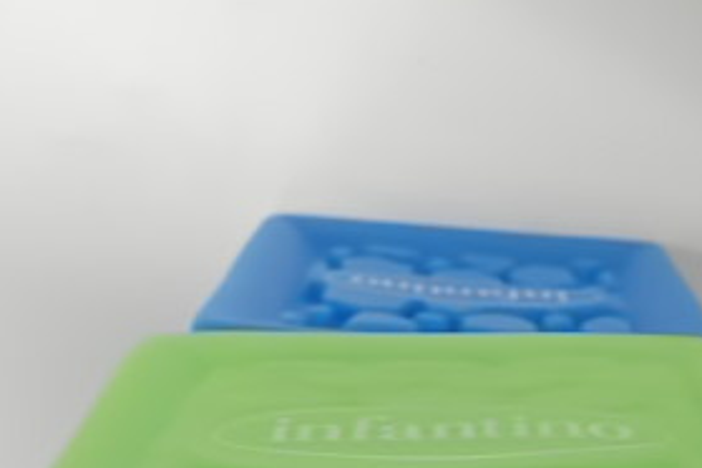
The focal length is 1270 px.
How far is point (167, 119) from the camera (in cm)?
16.6
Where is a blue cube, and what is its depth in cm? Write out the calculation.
Pixel: (313, 273)
Endpoints: (229, 271), (686, 283)
Size in the image = √((686 - 229)² + (283 - 271)²) = 457 px
Physical size ≈ 5.4 cm
Depth = focal length × physical size / size in the image = 1270 × 5.4 / 457 = 15.0 cm
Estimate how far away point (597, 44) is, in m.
0.16
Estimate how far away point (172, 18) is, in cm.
16.2
